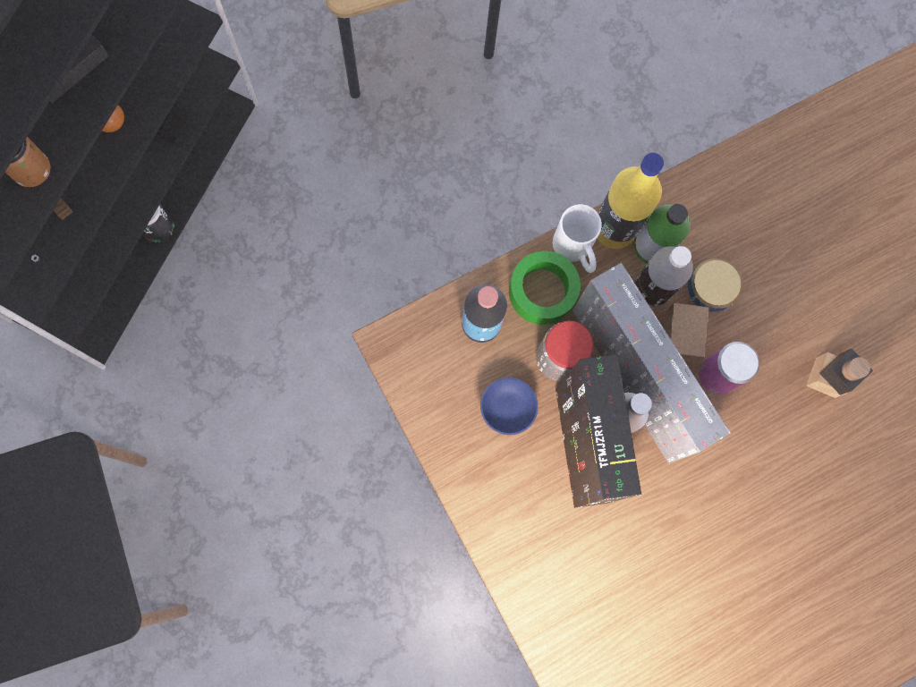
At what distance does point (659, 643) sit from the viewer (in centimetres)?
163.5

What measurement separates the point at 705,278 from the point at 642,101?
1.23 metres

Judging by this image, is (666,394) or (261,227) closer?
(666,394)

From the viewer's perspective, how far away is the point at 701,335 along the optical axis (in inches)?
65.74

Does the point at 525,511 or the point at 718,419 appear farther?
the point at 525,511

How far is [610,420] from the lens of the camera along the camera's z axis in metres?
1.42

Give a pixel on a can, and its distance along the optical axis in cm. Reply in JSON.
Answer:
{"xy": [715, 284], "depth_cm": 171.6}

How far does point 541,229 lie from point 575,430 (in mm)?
1256

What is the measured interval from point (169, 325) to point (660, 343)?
1.53 meters

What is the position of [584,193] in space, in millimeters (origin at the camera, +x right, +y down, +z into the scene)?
(336, -398, 2757)

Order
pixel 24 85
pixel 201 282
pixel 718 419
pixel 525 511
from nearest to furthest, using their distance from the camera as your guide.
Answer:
pixel 718 419 < pixel 525 511 < pixel 24 85 < pixel 201 282

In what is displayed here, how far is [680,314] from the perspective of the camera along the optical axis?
1675 millimetres

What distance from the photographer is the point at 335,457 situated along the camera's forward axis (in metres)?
2.60

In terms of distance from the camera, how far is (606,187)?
2763 millimetres

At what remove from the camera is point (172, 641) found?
8.210ft

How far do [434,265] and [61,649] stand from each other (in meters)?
1.27

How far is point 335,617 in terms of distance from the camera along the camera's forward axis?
2525 millimetres

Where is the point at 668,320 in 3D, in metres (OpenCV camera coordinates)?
(0.346, -0.037, 1.702)
